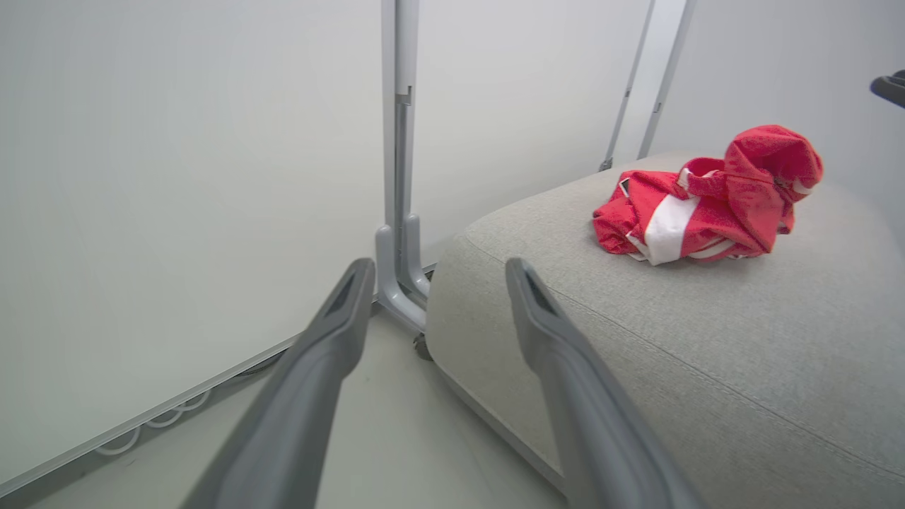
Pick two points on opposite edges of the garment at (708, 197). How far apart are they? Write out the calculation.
True size ~ 11.6 cm
Endpoints: (695, 158), (728, 256)
Size in pixels = sqrt((728 - 695)**2 + (256 - 158)**2) = 103 px
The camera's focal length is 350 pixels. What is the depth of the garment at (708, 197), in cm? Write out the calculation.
Distance = focal length * true size / size in pixels = 350 * 11.6 / 103 = 39.4 cm
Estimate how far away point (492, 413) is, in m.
0.485
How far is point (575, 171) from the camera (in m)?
1.263
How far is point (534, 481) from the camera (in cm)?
51.8
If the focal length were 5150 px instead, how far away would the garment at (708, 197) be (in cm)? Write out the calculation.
Distance = focal length * true size / size in pixels = 5150 * 11.6 / 103 = 580.0 cm
